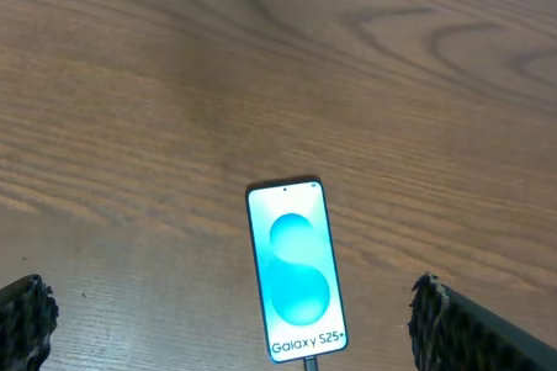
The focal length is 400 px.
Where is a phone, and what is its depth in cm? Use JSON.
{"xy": [285, 201], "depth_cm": 37.5}
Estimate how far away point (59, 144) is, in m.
0.359
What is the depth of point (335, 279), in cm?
36.9
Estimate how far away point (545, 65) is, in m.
0.453
